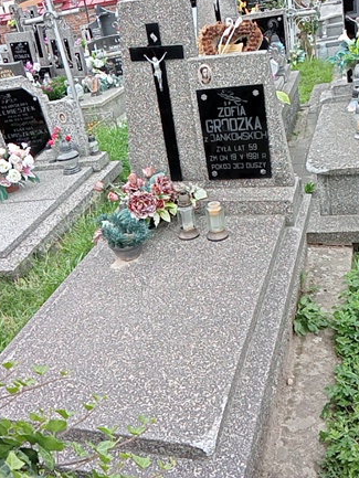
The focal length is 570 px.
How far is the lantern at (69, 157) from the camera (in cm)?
415.3
